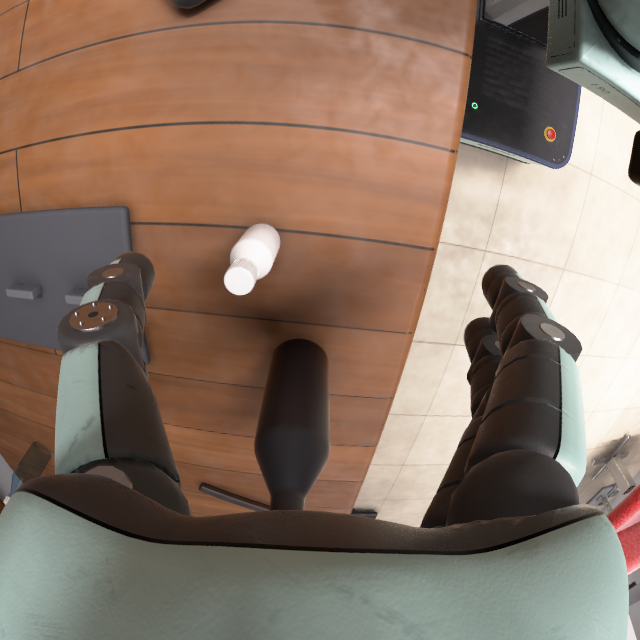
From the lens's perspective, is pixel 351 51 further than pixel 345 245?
No

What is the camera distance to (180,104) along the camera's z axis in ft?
0.80

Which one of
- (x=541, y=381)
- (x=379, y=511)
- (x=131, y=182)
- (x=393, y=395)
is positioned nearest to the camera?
(x=541, y=381)

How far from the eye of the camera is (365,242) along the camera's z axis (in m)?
0.31

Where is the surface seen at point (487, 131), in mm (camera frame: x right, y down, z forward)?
(466, -525, 742)

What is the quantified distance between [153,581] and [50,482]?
0.02 meters

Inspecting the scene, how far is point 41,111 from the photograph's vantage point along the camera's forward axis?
0.22 m

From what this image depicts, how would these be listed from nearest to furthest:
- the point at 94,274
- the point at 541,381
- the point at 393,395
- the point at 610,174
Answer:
the point at 541,381 < the point at 94,274 < the point at 393,395 < the point at 610,174

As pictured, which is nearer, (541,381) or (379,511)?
(541,381)

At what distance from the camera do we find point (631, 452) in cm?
208.8

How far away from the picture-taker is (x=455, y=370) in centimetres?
148.3

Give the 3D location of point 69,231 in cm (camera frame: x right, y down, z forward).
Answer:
(-27.6, -9.8, 28.6)

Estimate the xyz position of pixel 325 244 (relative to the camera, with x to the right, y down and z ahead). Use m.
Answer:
(0.005, -0.072, 0.314)

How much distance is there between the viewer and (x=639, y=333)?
1.38m

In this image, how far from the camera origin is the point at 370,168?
10.88 inches

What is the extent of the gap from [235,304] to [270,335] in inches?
2.06

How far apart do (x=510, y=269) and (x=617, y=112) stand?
5.349 feet

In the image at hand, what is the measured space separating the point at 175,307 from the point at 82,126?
0.759 ft

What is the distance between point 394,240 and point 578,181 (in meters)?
1.32

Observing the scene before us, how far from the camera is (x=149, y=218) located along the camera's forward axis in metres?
0.30

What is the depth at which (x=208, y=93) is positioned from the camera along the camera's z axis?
0.24 metres

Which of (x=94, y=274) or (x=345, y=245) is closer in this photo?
(x=94, y=274)
